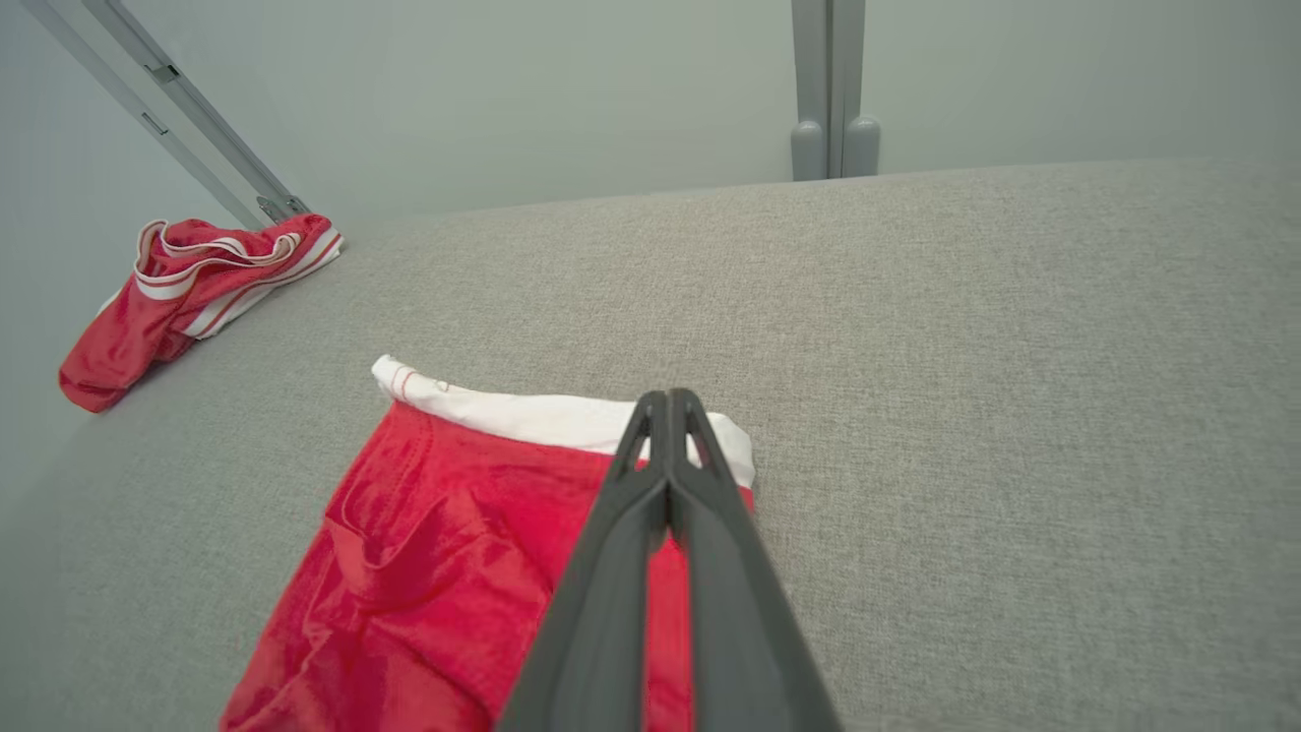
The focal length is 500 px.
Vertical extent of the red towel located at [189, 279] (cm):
6.0
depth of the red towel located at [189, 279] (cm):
39.6
